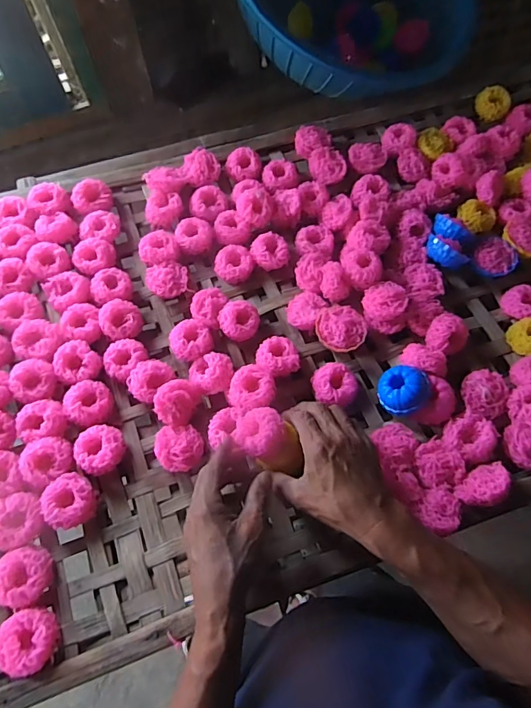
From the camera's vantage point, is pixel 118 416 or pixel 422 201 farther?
pixel 422 201

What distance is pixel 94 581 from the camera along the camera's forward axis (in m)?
0.462

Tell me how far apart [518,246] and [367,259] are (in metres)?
0.205

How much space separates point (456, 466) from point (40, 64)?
87.0 centimetres

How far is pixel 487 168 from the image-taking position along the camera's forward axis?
2.095ft

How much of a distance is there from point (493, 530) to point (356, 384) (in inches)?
40.44

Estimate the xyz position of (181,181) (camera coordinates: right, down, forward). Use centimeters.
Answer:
(-12.2, -25.0, 63.6)

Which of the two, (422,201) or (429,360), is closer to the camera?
(429,360)

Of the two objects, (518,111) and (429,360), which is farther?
(518,111)

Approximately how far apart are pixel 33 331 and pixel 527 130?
771 millimetres

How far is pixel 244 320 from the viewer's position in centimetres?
56.3

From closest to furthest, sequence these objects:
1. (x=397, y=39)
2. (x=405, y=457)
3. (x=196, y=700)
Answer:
(x=196, y=700) < (x=405, y=457) < (x=397, y=39)

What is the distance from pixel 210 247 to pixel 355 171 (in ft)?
0.820

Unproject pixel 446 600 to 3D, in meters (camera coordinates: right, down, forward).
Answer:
(0.151, 0.205, 0.379)

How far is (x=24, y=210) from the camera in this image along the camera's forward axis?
0.609 metres

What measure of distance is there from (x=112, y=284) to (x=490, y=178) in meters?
0.535

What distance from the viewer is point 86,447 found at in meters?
0.501

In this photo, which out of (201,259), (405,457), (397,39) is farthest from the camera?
(397,39)

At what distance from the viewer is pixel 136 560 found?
1.544 feet

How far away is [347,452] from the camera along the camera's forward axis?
431 mm

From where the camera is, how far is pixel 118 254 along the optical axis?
615 millimetres

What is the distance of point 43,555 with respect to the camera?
1.500 ft

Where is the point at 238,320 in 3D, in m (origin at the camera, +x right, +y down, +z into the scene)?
(-0.034, -0.042, 0.561)
